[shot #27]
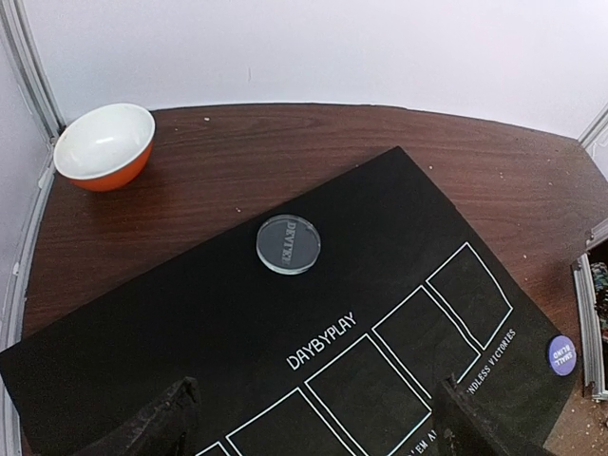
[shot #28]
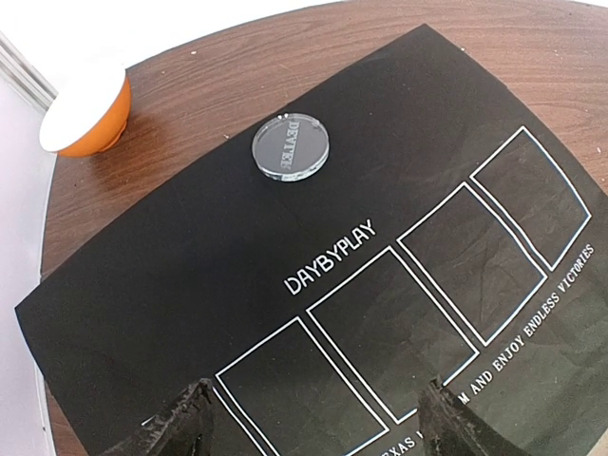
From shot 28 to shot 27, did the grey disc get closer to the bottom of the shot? yes
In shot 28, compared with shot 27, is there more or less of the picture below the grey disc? more
